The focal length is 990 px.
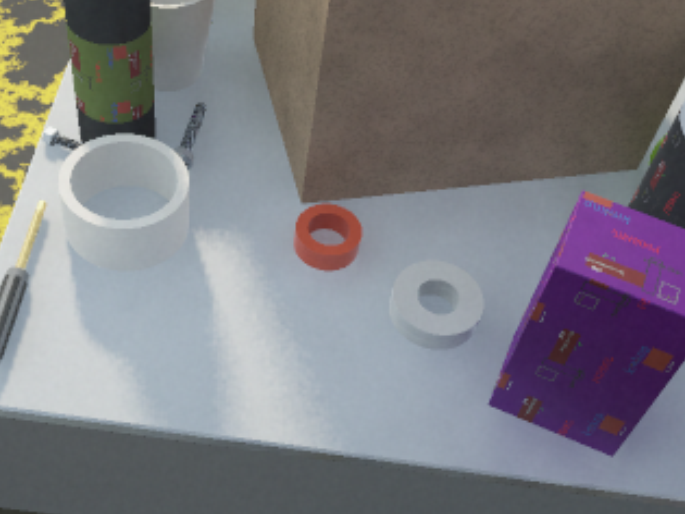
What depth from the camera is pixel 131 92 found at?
74.6cm

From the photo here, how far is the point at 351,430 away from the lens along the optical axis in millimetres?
668

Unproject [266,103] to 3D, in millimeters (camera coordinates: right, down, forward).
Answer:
(-65, -131, 856)

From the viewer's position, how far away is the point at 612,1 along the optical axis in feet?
2.296

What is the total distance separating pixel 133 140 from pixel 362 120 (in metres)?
0.170

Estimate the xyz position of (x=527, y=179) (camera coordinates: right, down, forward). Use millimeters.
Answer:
(155, -65, 837)

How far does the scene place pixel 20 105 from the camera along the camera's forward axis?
2.031 meters

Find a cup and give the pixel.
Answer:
(177,25)

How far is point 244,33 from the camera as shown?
0.909m

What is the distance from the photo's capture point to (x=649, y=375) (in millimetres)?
605

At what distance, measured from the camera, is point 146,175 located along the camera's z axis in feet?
2.518

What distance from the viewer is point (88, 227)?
69.6cm

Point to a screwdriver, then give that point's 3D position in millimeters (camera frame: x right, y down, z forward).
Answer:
[9,299], at (-228, 29, 679)

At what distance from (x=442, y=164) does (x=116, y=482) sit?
617 mm
